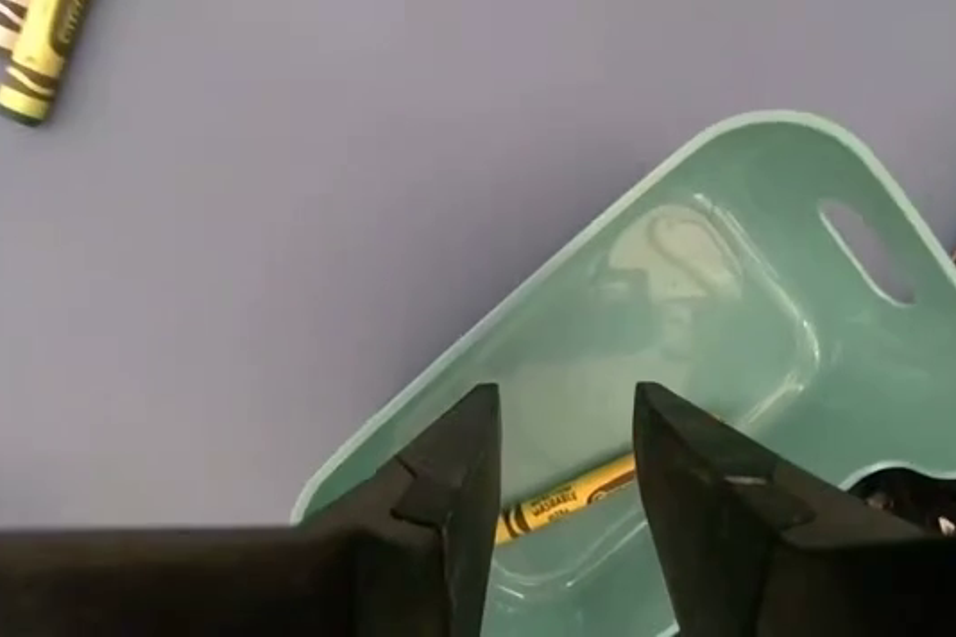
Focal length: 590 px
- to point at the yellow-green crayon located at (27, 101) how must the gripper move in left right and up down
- Shift it 13.4 cm left and 5.4 cm up.
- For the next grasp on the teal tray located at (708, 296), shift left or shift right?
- The answer is right.
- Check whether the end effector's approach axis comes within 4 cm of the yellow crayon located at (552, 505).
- no
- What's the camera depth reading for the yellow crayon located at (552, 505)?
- Its depth is about 17.9 cm.
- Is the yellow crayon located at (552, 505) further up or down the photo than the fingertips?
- In the photo, the yellow crayon located at (552, 505) appears further down.
